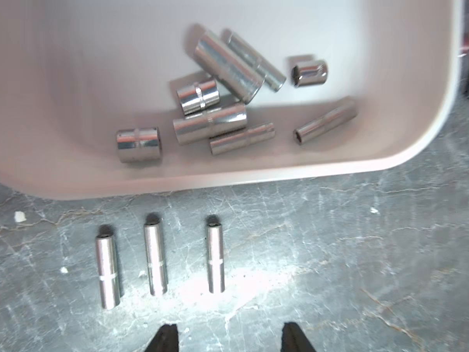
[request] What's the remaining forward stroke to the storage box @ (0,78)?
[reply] 2.9 inches
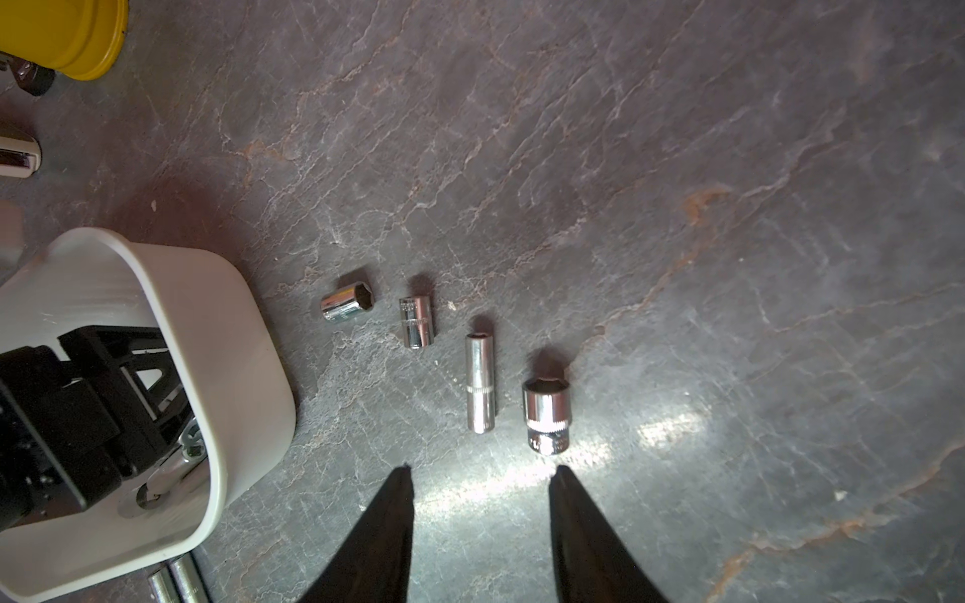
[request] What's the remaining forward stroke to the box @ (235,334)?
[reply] 4.0 inches
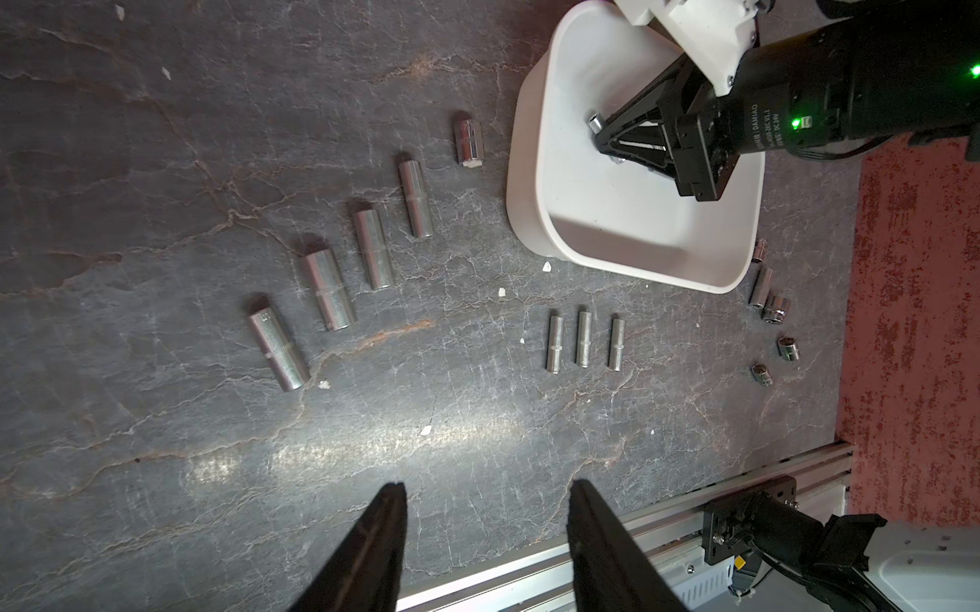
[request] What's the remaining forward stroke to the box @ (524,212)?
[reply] 7.0 inches
